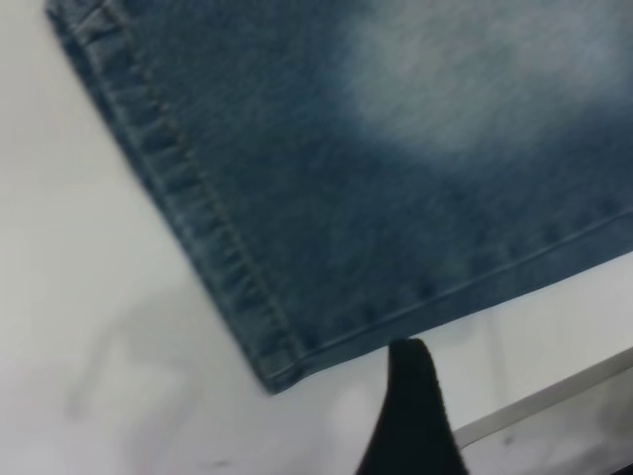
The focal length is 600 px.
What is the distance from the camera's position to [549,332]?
26.4 cm

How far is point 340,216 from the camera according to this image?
243 mm

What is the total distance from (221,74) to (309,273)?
0.273ft

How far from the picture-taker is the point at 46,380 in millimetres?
250

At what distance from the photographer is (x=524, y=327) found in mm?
264

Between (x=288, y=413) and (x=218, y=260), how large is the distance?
0.248 ft

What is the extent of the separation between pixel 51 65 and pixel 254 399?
0.509 ft

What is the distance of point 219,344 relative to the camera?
0.26 meters

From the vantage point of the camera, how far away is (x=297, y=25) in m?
0.23

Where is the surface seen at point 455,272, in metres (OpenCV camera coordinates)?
(0.054, 0.012, 0.249)

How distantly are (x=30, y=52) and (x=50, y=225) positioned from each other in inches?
2.57

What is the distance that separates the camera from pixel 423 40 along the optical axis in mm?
238

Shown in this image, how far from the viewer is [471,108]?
0.24 meters

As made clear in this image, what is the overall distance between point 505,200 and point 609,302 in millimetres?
67

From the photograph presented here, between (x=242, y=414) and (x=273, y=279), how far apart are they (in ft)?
0.21

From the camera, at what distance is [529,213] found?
0.25 meters

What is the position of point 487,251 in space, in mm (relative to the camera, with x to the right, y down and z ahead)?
(67, 3, 250)

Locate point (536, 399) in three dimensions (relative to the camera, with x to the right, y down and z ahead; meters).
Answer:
(0.094, 0.068, 0.269)
